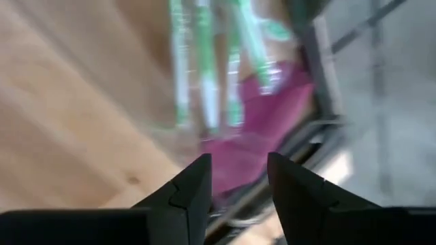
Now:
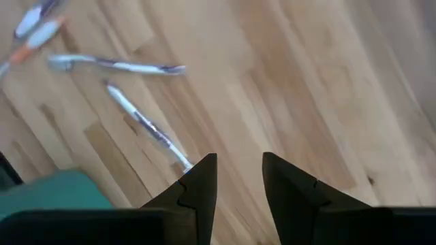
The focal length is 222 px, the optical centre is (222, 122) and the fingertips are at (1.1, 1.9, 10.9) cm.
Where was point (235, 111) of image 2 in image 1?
out of view
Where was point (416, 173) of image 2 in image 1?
[167, 161]
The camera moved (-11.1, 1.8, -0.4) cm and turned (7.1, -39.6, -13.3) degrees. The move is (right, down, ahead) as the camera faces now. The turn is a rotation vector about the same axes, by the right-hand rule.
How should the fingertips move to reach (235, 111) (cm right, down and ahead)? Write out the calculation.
In image 1: out of view, so can't triangulate
Estimated depth ≈ 24.6 cm
Right of the camera = (x − centre x) × depth ÷ focal length = (235 − 222) × 24.6 ÷ 222 = 1.4 cm
Down from the camera = (y − centre y) × depth ÷ focal length = (111 − 122) × 24.6 ÷ 222 = -1.2 cm
From the fingertips = (right, down, depth) − fingertips = (1.4, -1.2, 24.6) − (1.1, 1.9, 10.9) = (0.3, -3.1, 13.7) cm
Between the fingers? no
